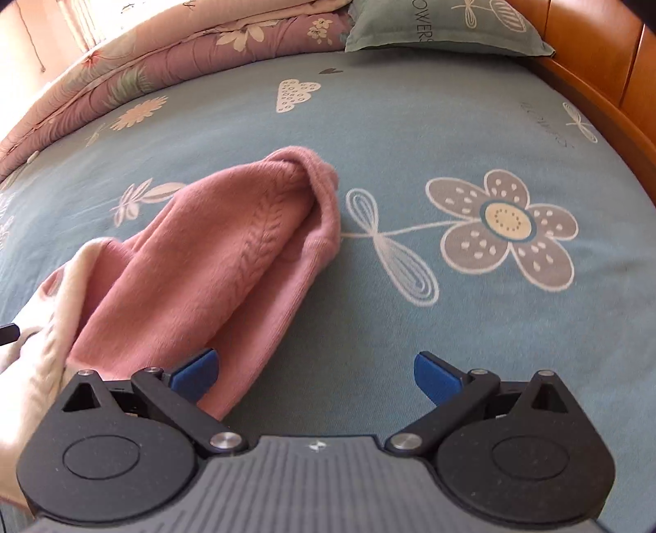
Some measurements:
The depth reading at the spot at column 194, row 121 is 43 cm.
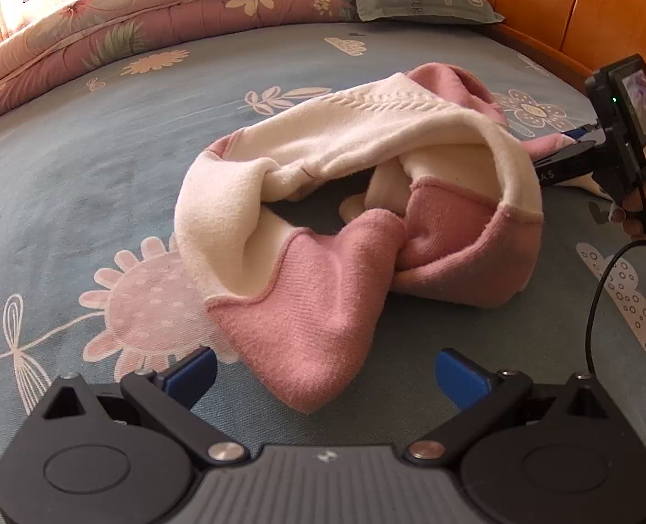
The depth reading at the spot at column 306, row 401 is 15 cm.
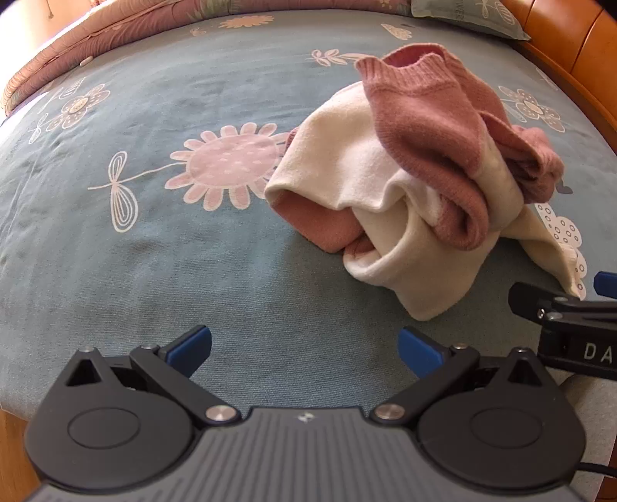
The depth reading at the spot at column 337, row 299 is 21 cm.
